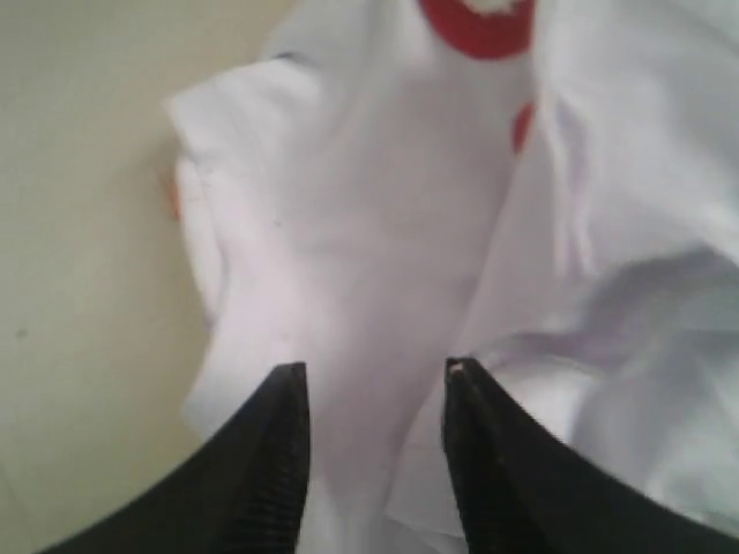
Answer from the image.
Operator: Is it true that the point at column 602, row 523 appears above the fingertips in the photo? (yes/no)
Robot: No.
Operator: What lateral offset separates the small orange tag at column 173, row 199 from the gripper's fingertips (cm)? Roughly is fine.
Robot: left 8
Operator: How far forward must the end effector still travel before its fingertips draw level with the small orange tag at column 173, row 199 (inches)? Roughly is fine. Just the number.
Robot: 5
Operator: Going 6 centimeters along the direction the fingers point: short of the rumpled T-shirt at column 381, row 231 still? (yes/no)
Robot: Yes.
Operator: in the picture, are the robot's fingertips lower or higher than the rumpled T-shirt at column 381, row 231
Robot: Lower.
